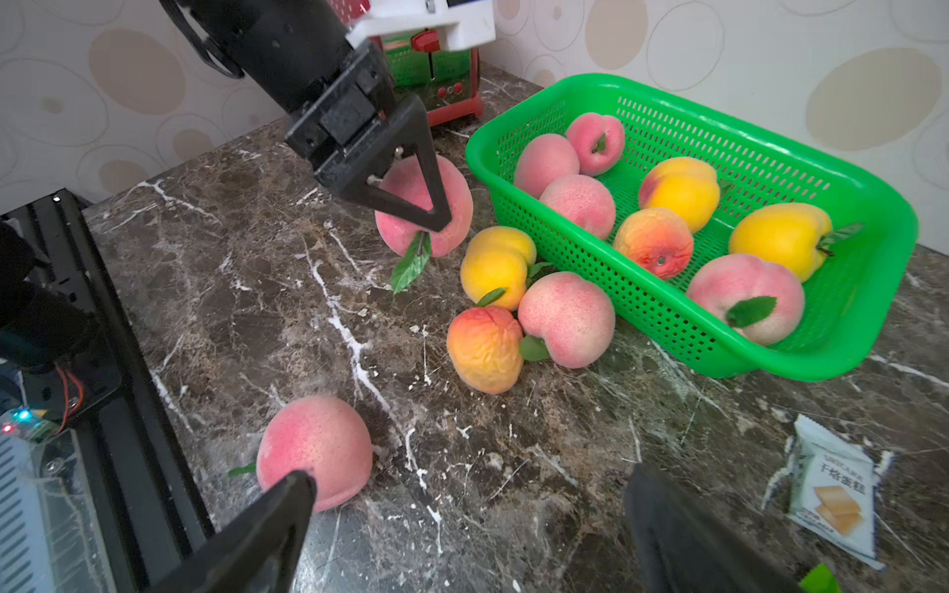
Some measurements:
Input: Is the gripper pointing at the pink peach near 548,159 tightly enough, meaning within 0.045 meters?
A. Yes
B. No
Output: B.
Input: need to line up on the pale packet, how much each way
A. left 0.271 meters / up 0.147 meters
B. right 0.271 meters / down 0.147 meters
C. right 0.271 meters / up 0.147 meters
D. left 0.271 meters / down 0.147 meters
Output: B.
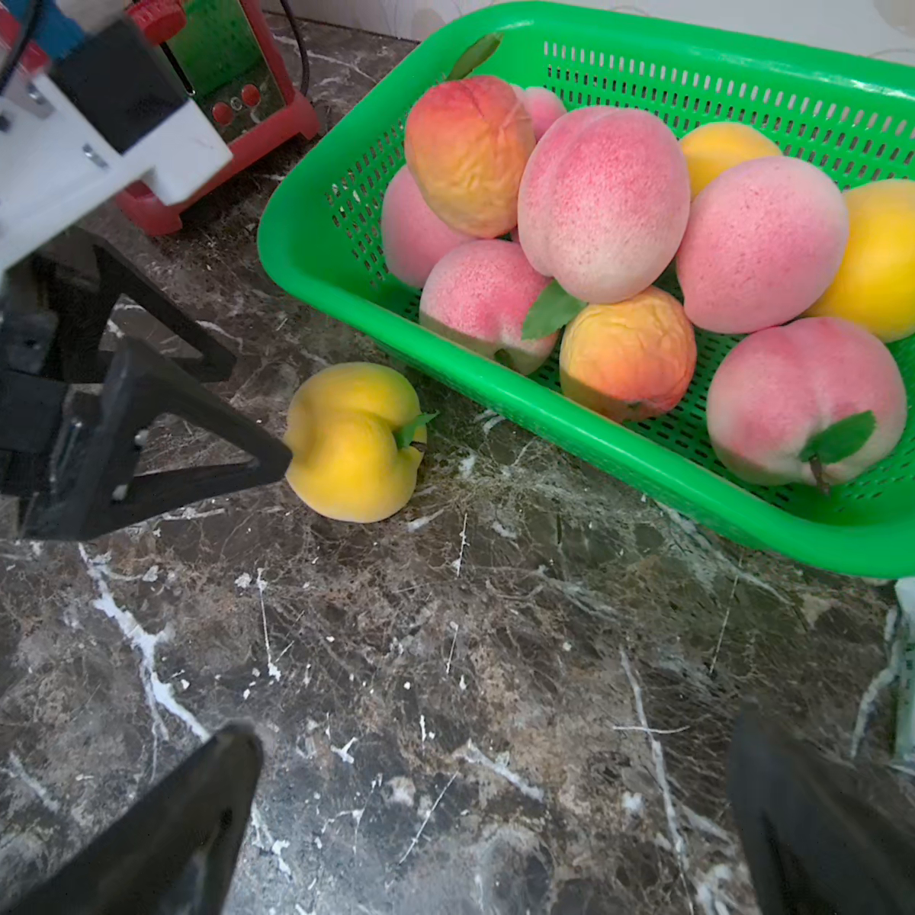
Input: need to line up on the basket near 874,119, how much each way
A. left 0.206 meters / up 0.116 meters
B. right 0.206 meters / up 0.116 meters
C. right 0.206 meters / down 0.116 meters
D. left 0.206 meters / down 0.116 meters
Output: B.
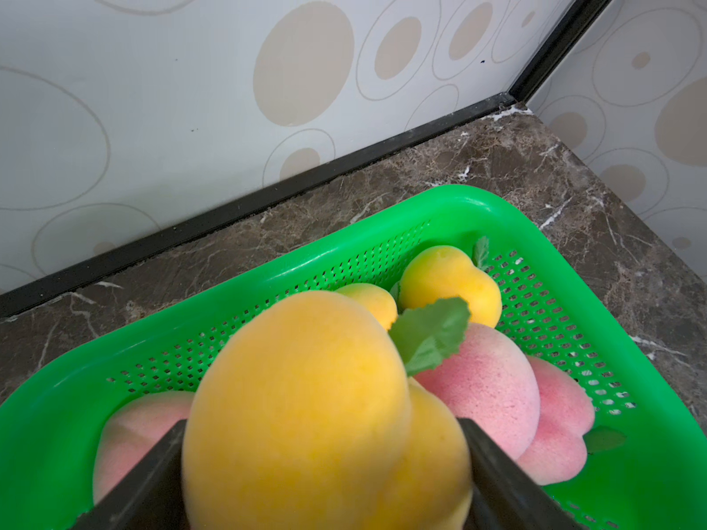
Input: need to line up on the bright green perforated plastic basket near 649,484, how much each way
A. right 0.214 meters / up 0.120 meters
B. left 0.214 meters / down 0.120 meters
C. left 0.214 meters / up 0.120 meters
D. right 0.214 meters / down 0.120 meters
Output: D.
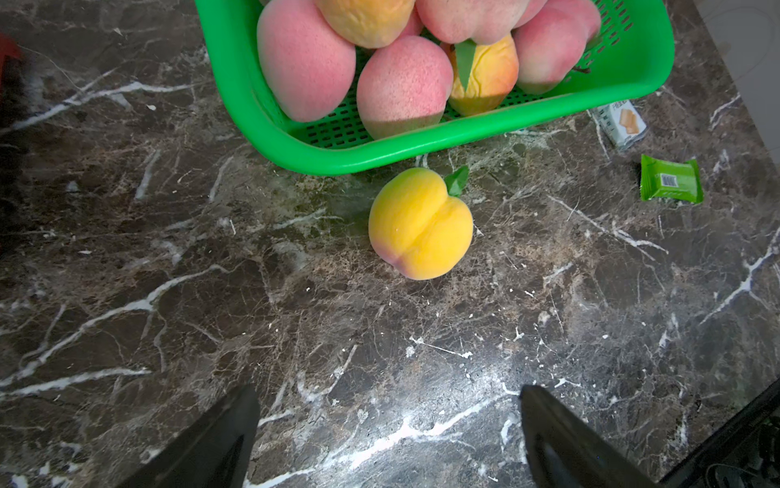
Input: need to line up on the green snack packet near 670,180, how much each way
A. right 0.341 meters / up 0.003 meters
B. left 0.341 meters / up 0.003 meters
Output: A.
